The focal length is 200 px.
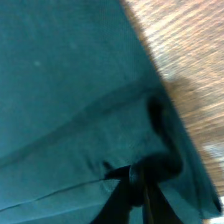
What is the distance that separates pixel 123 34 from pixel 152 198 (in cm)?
7.4

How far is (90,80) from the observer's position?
11.5 centimetres

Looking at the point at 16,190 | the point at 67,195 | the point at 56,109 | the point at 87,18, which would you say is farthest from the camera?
the point at 16,190

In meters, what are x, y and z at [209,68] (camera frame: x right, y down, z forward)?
(0.043, -0.019, 0.083)

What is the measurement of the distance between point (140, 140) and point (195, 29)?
0.203 ft

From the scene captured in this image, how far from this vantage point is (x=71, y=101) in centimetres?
12.7

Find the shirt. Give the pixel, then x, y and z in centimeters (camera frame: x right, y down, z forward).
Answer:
(33, 93), at (-5.2, -1.2, 14.1)

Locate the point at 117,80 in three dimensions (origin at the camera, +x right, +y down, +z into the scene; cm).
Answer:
(0.3, -1.7, 10.7)

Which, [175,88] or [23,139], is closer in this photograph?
[175,88]

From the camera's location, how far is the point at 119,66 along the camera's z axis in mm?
104

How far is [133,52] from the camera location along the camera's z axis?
9.8 centimetres

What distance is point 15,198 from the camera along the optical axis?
7.65 inches

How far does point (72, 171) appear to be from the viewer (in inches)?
5.73

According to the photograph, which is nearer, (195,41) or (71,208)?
(195,41)

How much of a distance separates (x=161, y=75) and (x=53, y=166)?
10.6 centimetres

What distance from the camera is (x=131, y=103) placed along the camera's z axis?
0.11 meters

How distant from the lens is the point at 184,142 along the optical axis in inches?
3.90

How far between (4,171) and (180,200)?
0.15 metres
